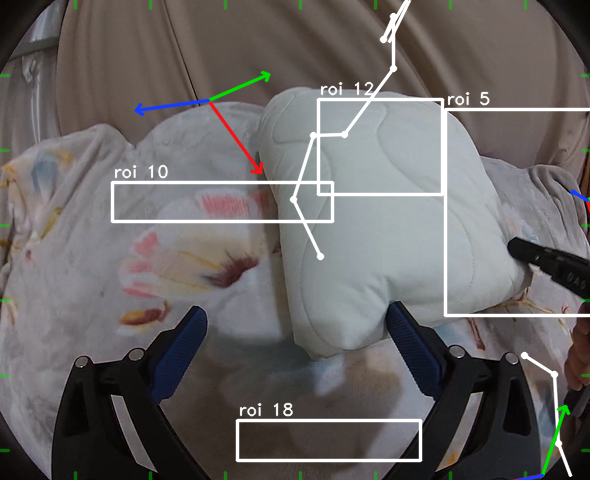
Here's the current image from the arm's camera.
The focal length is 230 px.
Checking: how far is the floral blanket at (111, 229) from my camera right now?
about 234 millimetres
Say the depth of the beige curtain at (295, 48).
about 289 millimetres
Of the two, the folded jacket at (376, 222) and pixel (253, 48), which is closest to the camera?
the folded jacket at (376, 222)
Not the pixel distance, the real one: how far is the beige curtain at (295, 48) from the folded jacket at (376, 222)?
about 377 millimetres
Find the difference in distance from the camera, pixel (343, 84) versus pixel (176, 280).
about 151 millimetres
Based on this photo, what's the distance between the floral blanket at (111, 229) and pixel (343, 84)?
about 451 millimetres
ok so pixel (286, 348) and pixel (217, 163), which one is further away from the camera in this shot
pixel (217, 163)
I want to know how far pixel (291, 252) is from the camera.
about 126 millimetres
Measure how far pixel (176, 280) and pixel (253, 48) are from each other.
about 394 millimetres
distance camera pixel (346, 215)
about 112 millimetres
